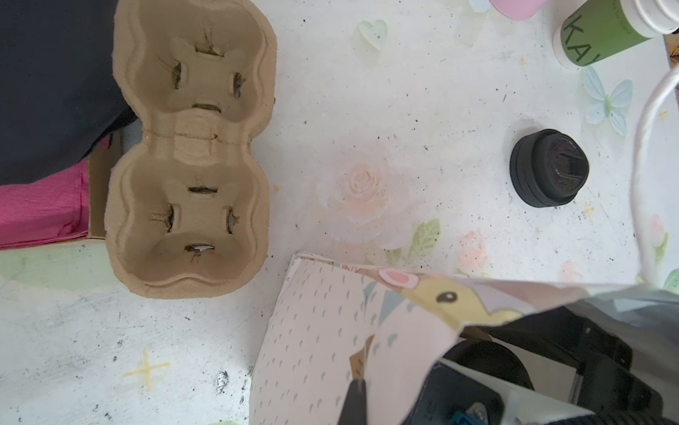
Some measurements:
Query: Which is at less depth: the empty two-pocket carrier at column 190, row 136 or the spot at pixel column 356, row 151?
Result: the empty two-pocket carrier at column 190, row 136
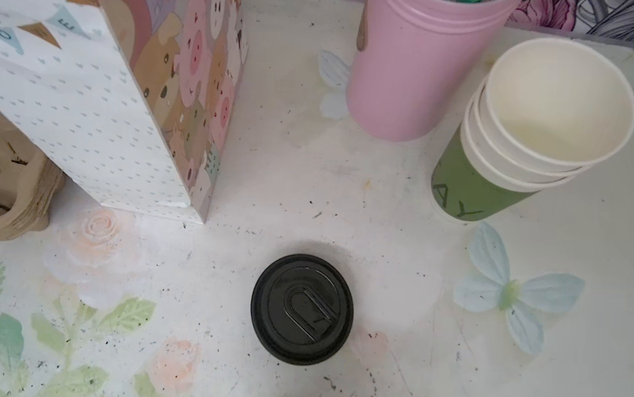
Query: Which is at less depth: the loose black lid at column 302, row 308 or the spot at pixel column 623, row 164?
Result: the loose black lid at column 302, row 308
